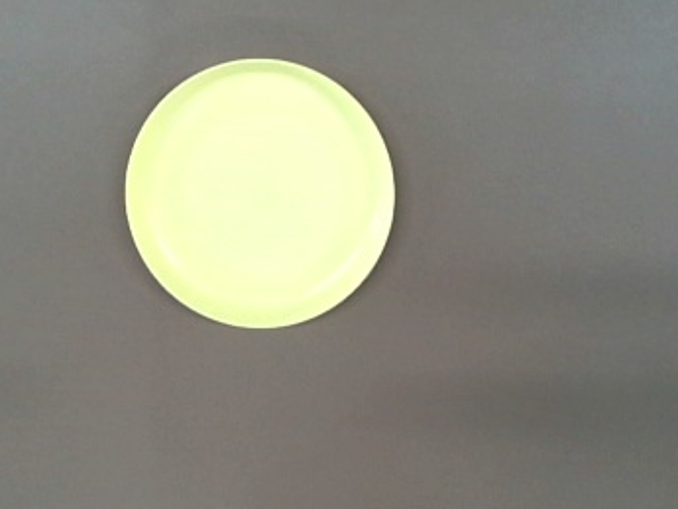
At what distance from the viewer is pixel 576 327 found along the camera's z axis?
0.573m

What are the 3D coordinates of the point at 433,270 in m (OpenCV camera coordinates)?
(0.067, 0.012, 0.559)

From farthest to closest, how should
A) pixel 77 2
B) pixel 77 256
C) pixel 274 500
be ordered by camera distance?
pixel 274 500
pixel 77 256
pixel 77 2

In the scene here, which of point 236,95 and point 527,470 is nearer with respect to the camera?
point 236,95

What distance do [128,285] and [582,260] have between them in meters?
0.329

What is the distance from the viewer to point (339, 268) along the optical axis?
0.548 meters

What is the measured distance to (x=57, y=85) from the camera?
51.6 cm

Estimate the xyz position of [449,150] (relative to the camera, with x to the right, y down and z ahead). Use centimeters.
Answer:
(7.5, -7.1, 54.2)

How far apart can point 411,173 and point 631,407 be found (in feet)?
0.811

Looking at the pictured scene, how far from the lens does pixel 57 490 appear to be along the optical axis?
0.577m

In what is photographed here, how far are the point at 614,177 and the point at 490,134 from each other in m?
0.093

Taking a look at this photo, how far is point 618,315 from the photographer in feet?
1.880

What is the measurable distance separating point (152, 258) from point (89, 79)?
5.09 inches

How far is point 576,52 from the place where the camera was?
0.533 m

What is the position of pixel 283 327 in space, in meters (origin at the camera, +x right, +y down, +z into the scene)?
(-0.041, 0.054, 0.562)

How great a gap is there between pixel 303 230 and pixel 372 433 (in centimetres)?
16.7

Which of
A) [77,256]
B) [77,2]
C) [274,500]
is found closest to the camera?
[77,2]

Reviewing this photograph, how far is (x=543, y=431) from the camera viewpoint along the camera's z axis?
589 millimetres

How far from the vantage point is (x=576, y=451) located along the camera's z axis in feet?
1.948

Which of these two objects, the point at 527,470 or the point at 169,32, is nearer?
the point at 169,32

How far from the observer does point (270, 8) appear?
516 millimetres

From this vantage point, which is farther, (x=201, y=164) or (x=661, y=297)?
(x=661, y=297)

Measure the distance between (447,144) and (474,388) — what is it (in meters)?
0.183
